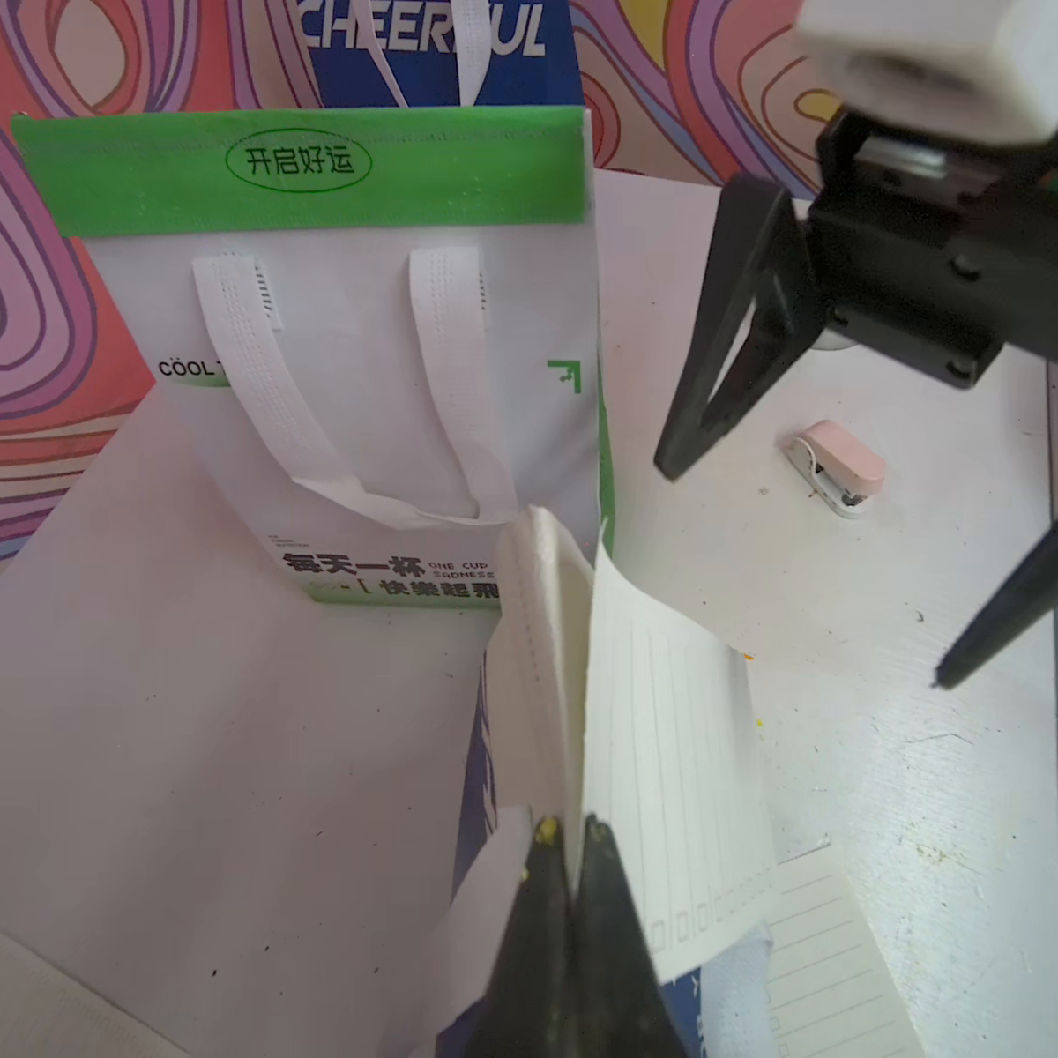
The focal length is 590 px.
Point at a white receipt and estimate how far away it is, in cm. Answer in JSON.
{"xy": [834, 997], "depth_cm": 28.9}
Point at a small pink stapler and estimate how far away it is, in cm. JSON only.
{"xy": [828, 453], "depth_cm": 39.7}
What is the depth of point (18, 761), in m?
0.38
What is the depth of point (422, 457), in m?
0.27
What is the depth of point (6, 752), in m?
0.38
